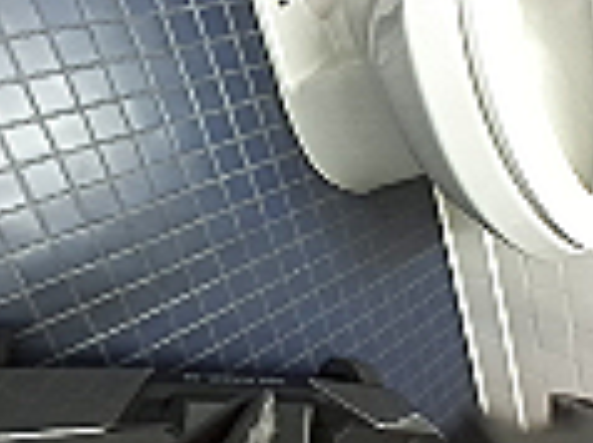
[request] Could you estimate how far the point at column 445, row 335 is from the camera? Tell me briefly.
[reply] Close to 104.6 cm.
[request] What's the distance from my viewpoint to the point at column 107, row 226? Tell me briefly.
[reply] Maybe 67.1 cm.
[request] I'd like the distance from the camera to the point at column 102, row 97. Answer in a sentence.
[reply] I'd estimate 66.5 cm.
[request] What's the depth of the point at column 241, row 241 in this frame? Tell me briefly.
[reply] Somewhere near 77.5 cm.
[request] Tell me if the point at column 22, row 306 is farther away than the point at column 216, row 400.
[reply] Yes.
[request] In this photo, does the point at column 236, row 166 lie less than 58 cm from the point the shot was taken from?
[reply] No.
[request] Distance, the point at column 241, row 241 to the point at column 236, row 166? Tell me briefly.
[reply] Just about 12.8 cm.
